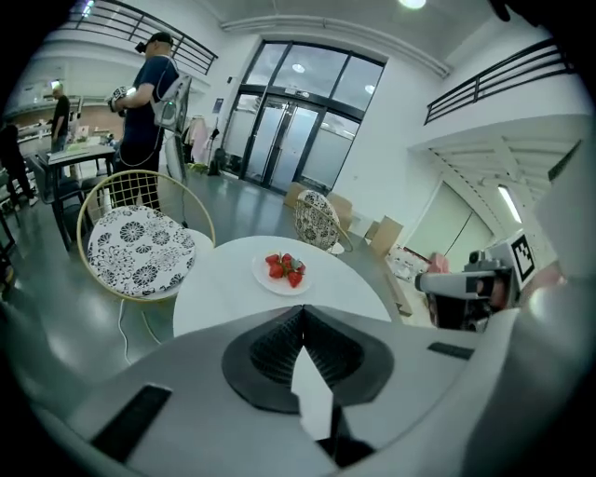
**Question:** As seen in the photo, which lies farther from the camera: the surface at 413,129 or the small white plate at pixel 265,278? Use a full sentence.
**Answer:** In this photo, of the surface at 413,129 and the small white plate at pixel 265,278, the more distant one is the surface at 413,129.

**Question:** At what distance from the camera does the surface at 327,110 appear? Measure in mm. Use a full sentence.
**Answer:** Along the camera's viewing axis, the surface at 327,110 is 2697 mm out.

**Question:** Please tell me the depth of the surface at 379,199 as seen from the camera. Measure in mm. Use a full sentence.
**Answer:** The distance from the camera to the surface at 379,199 is 3027 mm.

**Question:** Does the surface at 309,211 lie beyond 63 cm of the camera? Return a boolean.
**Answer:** true

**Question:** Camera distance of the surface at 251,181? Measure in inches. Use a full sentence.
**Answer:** The camera sees the surface at 251,181 at a depth of 149.4 in.

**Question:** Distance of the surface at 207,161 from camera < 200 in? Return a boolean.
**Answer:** true

